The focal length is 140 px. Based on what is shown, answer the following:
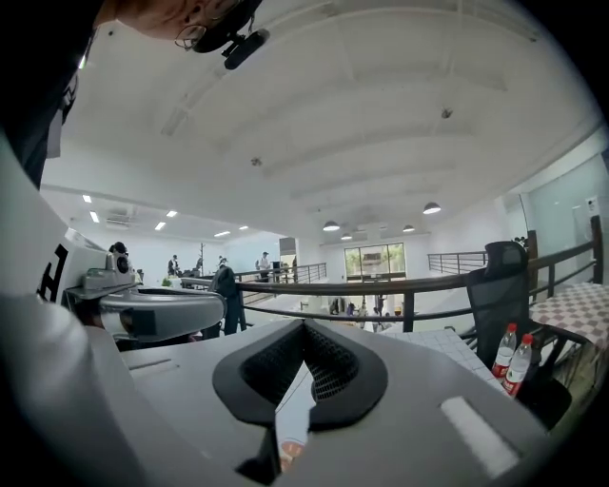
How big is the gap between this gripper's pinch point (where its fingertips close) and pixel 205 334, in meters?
1.254

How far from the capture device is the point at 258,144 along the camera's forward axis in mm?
2382

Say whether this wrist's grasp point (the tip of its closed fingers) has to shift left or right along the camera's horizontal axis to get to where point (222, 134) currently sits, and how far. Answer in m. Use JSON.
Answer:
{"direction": "left", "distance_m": 1.492}

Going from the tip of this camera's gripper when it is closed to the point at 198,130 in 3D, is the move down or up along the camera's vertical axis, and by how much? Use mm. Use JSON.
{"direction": "up", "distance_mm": 2095}

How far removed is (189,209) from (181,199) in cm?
24.6

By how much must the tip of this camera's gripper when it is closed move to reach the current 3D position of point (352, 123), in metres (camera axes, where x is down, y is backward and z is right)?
(-2.294, -1.942, 0.872)

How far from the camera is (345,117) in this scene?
1.937 metres

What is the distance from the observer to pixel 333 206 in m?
5.023

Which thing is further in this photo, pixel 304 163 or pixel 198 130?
pixel 304 163

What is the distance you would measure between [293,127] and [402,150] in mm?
2464

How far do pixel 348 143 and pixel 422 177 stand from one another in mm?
2606

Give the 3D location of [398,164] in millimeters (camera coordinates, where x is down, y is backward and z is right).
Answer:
(-2086, -2939, 2350)

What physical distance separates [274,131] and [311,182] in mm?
1791

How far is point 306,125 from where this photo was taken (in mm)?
2094

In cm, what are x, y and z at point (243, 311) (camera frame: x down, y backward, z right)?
(57.4, -115.4, -54.6)

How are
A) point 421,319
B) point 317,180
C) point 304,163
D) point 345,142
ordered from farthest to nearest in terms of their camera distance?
point 317,180 > point 304,163 > point 345,142 > point 421,319

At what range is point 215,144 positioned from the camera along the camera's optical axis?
7.096ft

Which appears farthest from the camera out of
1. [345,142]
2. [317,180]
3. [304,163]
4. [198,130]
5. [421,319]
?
[317,180]

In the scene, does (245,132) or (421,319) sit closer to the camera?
(421,319)

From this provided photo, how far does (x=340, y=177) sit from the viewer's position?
359.2 centimetres

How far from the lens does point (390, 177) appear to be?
3433mm

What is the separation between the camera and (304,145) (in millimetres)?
2548

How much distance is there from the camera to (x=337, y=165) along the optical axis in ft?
10.362

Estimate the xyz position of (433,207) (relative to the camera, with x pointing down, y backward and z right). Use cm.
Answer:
(-97.1, -279.0, 319.1)

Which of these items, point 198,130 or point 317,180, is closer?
point 198,130

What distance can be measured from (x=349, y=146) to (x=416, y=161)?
6.035 ft

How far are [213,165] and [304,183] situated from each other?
2312 mm
